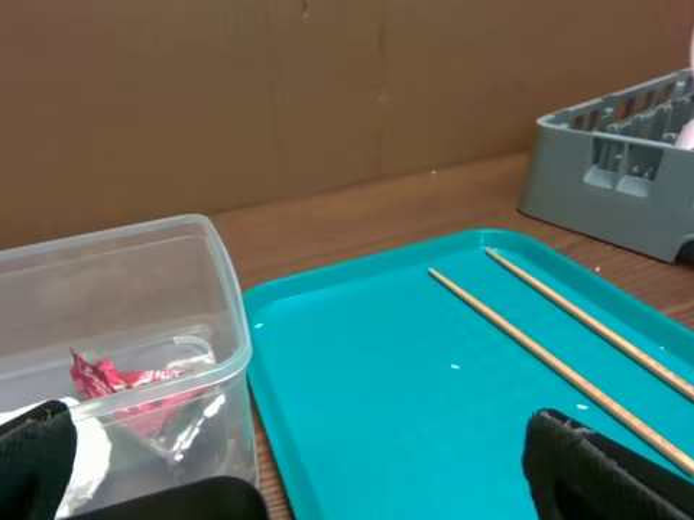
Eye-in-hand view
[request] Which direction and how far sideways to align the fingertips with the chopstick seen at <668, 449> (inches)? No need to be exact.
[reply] right 8 inches
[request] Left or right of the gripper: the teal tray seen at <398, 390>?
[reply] right
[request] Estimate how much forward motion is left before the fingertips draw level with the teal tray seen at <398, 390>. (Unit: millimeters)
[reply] 183 millimeters
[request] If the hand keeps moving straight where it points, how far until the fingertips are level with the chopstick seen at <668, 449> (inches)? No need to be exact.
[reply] 5 inches
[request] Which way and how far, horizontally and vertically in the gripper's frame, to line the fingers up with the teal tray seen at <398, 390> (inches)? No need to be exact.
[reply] right 3 inches, down 6 inches
